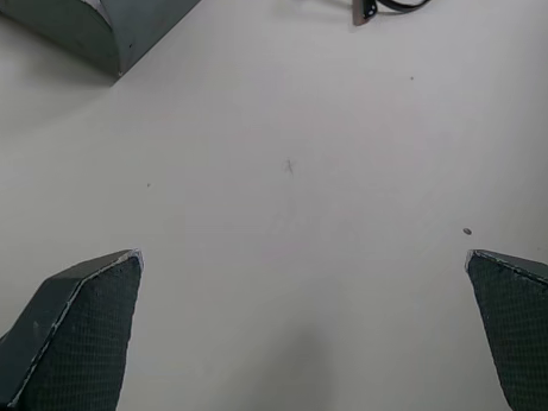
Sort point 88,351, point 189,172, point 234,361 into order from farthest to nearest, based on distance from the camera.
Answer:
point 189,172 > point 234,361 > point 88,351

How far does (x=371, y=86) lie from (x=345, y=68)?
0.040 ft

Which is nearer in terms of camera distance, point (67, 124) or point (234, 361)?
point (234, 361)

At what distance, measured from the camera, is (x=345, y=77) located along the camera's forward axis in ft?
0.583

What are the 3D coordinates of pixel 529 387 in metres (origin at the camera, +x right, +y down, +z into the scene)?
(0.043, 0.031, 0.079)

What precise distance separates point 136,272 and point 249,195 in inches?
2.32

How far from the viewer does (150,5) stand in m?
0.161

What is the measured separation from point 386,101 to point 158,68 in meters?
0.084

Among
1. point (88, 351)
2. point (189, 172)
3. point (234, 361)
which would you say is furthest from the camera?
point (189, 172)

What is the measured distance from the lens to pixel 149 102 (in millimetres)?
165

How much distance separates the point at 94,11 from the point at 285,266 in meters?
0.097

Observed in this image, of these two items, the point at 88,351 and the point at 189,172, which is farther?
the point at 189,172

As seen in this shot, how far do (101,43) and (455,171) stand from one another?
126 mm

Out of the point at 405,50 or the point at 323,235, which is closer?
the point at 323,235

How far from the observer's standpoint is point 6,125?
15.4cm

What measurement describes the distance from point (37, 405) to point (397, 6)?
19.5 centimetres

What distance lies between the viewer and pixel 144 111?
0.163 meters

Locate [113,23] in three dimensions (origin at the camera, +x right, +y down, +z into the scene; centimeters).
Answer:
(-5.0, -5.7, 14.7)

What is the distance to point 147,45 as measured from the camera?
0.173 meters

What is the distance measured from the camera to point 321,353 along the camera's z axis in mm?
126

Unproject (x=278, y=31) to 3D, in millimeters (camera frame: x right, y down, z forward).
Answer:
(2, -68, 187)

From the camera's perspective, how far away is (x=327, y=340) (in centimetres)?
12.7

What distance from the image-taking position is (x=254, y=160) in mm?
156
